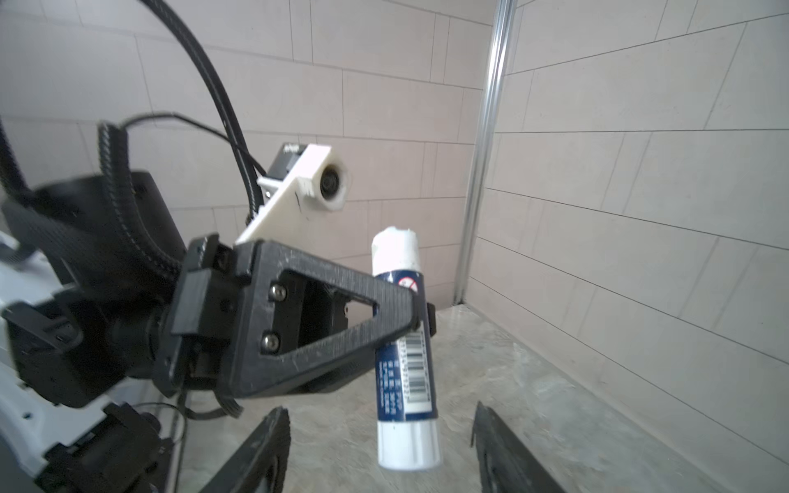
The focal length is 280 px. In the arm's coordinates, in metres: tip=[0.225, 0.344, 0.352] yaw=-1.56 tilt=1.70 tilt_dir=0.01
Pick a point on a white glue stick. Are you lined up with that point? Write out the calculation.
White glue stick: pixel (409, 450)
Where the gripper would land if lowered straight down: (376, 469)
Gap right in the picture ~ 0.012 m
Gap up in the picture ~ 0.002 m
Picture right, in the arm's axes = (cos(yaw), sin(yaw)) = (cos(-1.56), sin(-1.56)) = (0.011, -1.000)
Picture up, in the arm's axes = (-sin(yaw), cos(yaw)) = (1.000, 0.011)
Move = gap right * picture right + gap up * picture up = 0.012 * (0.011, -1.000) + 0.002 * (1.000, 0.011) = (0.002, -0.012) m
Target = tip + move = (0.225, 0.344) + (0.002, -0.012) = (0.227, 0.332) m
Distance to move = sqrt(0.002**2 + (-0.012)**2) = 0.012 m
Lined up (within 0.02 m)? 0.012 < 0.02, so yes
